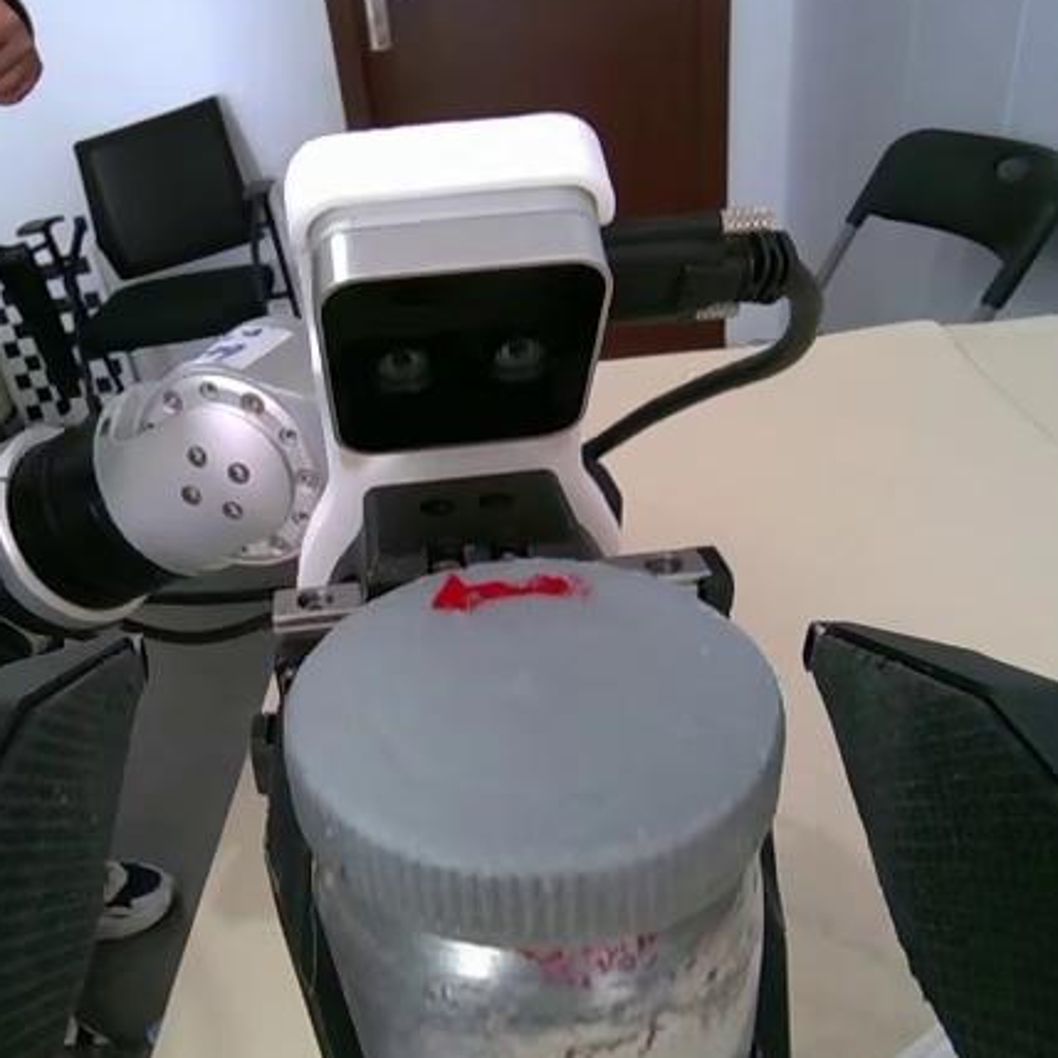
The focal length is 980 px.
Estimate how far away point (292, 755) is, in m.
0.09
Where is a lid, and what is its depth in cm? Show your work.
Pixel: (532, 747)
Edge pixels: (285, 753), (782, 753)
Size in pixels = 782 - 285 = 497 px
Real size ≈ 4.5 cm
Distance = focal length · real size / size in pixels = 980 · 4.5 / 497 = 8.9 cm
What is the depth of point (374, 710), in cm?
9.3
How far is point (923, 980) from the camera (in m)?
0.08
